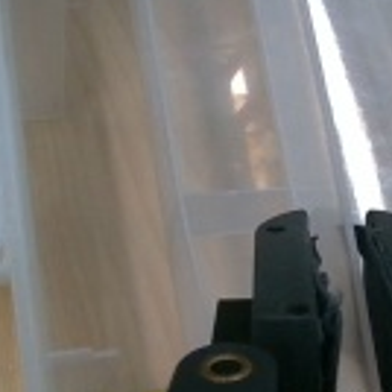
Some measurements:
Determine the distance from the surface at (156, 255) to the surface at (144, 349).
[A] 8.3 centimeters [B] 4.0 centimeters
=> B
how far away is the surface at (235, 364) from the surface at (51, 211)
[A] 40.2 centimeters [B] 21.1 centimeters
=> B
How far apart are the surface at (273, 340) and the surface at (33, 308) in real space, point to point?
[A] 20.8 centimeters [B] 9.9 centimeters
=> B
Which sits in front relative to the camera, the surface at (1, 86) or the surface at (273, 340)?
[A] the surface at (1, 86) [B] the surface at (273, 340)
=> B
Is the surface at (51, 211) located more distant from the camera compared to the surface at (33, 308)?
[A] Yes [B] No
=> A
